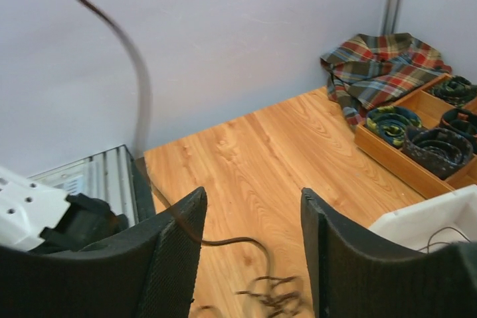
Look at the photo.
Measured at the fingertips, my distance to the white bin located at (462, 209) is 0.388 m.
